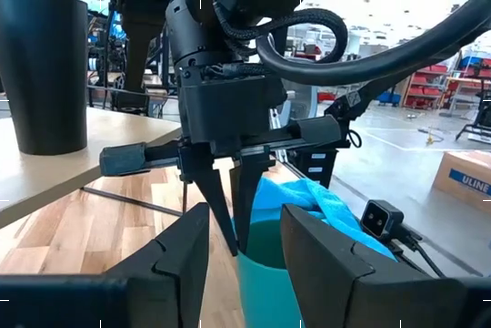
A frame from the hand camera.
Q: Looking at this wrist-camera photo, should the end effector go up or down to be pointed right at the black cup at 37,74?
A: Up
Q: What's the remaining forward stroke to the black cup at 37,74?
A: 14.4 cm
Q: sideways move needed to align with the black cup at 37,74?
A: Left 15.7 cm
